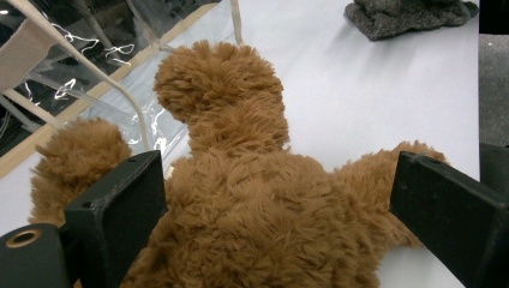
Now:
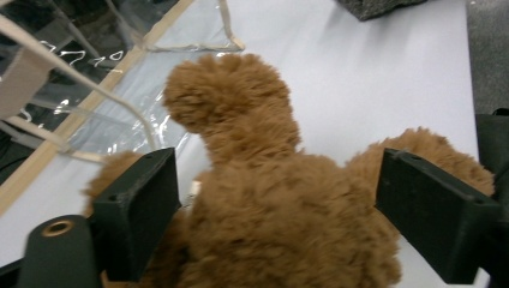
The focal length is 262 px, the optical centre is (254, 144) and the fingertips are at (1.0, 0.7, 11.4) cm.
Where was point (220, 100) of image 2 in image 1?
[209, 87]
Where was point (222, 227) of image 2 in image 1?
[186, 212]
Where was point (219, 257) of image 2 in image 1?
[177, 243]
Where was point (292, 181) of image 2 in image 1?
[268, 174]
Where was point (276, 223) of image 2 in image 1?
[243, 214]
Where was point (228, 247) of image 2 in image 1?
[188, 234]
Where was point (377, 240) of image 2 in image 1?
[354, 250]
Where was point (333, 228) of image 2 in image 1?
[304, 227]
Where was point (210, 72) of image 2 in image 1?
[203, 59]
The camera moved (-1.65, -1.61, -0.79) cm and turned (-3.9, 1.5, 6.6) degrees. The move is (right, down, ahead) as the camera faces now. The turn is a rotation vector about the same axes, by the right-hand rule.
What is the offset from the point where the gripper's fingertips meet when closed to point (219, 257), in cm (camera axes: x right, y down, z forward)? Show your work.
In image 1: (177, 243)
Lens distortion: small
Without the rotation = (177, 243) rotated by (3.9, -1.5, -6.6) degrees = (182, 232)
Disparity in x = 182 - 219 = -37 px
Pixels from centre = 182 - 254 = -72 px
Depth = (focal length * move right - pixels from centre * move ahead) / disparity = (262 * (-1.65) - (-72) * (-0.79)) / (-37) = (-432.3 - 56.88) / (-37) = -489.18 / (-37) = 13.2 cm
Right of the camera = (x - centre x) * depth / focal length = (219 - 254) * 13.2 / 262 = -1.8 cm
Down from the camera = (y - centre y) * depth / focal length = (257 - 144) * 13.2 / 262 = 5.7 cm
From the fingertips = (right, down, depth) - fingertips = (-1.8, 5.7, 13.2) - (1.0, 0.7, 11.4) = (-2.8, 5.0, 1.8) cm
Would closing now pinch that exact spot? no
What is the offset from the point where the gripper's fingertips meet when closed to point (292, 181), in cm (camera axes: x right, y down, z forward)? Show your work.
In image 1: (268, 174)
Lens distortion: small
Without the rotation = (268, 174) rotated by (3.9, -1.5, -6.6) degrees = (263, 155)
Disparity in x = 263 - 292 = -29 px
Pixels from centre = 263 - 254 = 9 px
Depth = (focal length * move right - pixels from centre * move ahead) / disparity = (262 * (-1.65) - 9 * (-0.79)) / (-29) = (-432.3 - (-7.11)) / (-29) = -425.19 / (-29) = 14.7 cm
Right of the camera = (x - centre x) * depth / focal length = (292 - 254) * 14.7 / 262 = 2.1 cm
Down from the camera = (y - centre y) * depth / focal length = (181 - 144) * 14.7 / 262 = 2.1 cm
From the fingertips = (right, down, depth) - fingertips = (2.1, 2.1, 14.7) - (1.0, 0.7, 11.4) = (1.1, 1.4, 3.3) cm
Would closing now pinch that exact spot? no
